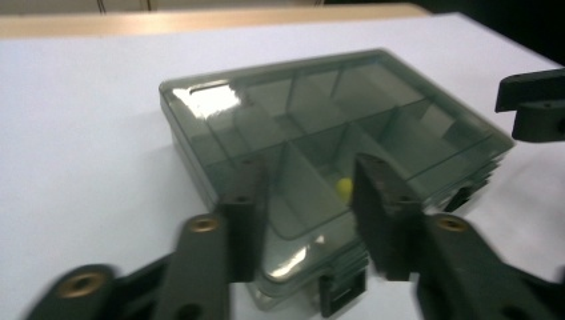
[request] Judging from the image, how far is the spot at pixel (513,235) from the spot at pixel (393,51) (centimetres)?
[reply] Straight line: 26cm.
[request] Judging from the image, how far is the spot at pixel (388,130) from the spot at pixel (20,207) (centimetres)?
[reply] Straight line: 23cm.
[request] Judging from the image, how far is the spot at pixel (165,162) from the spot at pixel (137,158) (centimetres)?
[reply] Straight line: 2cm.
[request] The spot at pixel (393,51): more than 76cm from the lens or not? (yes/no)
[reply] No.
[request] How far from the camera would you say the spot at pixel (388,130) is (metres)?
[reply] Maybe 0.22m.
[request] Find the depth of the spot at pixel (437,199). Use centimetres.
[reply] The depth is 16cm.
